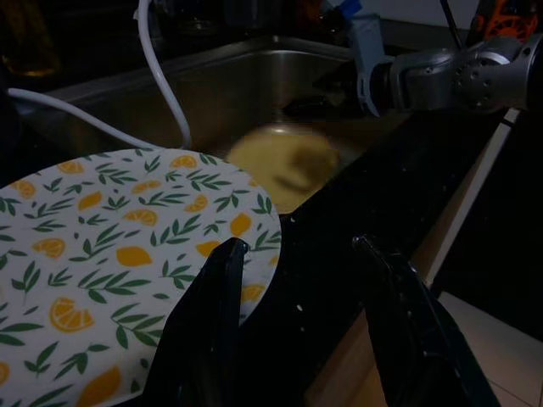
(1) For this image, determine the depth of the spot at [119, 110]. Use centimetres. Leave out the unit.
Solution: 47.7
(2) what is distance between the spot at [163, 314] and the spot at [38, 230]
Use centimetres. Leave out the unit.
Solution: 10.8
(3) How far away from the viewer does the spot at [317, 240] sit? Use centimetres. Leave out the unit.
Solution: 21.0
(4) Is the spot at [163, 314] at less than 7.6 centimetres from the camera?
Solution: No.
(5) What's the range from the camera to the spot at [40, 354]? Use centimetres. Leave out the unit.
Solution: 14.1
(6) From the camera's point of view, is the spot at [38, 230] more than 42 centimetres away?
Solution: No.
